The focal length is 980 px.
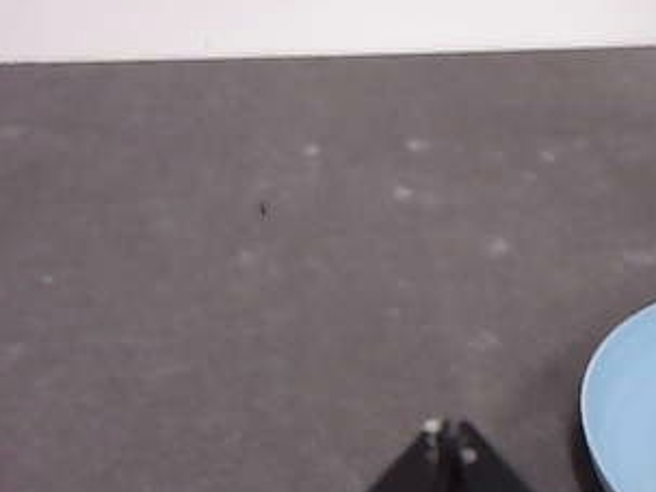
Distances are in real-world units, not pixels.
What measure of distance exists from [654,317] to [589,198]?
170mm

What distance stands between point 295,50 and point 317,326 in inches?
15.83

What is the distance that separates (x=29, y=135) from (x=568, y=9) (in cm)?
41.4

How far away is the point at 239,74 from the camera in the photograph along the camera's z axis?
2.434 feet

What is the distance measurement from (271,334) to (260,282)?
0.148ft

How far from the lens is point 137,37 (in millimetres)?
773

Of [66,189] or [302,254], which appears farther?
[66,189]

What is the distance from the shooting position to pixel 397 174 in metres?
0.568

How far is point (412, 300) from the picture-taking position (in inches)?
17.31

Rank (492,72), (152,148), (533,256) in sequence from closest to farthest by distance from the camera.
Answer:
(533,256) → (152,148) → (492,72)

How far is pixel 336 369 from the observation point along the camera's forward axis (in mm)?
395

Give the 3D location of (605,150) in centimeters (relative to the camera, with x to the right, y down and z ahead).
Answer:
(17.0, -5.9, 59.1)

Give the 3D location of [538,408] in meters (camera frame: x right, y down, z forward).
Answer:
(0.079, 0.061, 0.364)

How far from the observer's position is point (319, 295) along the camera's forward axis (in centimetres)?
44.7

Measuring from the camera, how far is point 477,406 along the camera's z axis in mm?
367

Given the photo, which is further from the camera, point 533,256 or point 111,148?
point 111,148

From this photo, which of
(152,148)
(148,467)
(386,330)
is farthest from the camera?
(152,148)

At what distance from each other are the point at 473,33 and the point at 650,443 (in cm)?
50.4

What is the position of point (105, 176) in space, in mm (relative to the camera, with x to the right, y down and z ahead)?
(-125, -39, 578)

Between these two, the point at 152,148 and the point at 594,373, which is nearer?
the point at 594,373

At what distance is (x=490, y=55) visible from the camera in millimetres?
772

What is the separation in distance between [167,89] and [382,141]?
0.183m

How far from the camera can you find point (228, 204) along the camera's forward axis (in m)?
0.539
